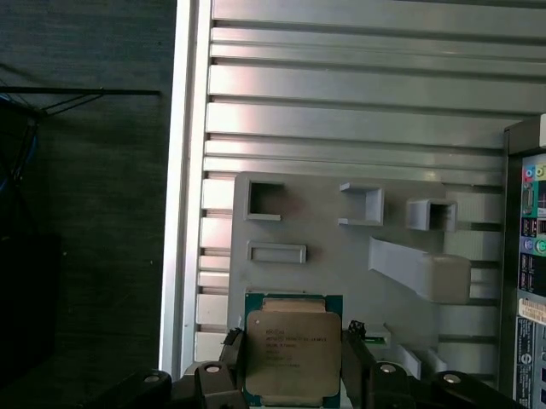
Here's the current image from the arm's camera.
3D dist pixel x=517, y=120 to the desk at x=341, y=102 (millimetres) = 187
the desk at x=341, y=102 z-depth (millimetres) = 352
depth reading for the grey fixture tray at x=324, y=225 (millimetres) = 344
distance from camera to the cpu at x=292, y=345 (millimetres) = 149
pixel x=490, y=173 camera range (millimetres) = 352
